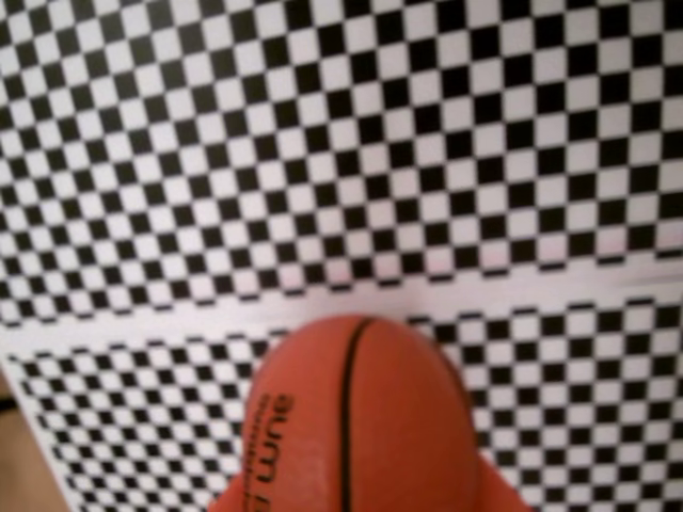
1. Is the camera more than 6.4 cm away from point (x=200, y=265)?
yes
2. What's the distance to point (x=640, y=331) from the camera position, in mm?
91 mm from the camera.
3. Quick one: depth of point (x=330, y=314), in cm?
Point (x=330, y=314) sits about 10.1 cm away.
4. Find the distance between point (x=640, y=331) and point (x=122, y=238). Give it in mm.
Best guess: 137 mm.
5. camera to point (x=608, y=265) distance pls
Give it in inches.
It's about 3.5 in away.
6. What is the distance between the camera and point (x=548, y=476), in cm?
Looks like 10.4 cm.
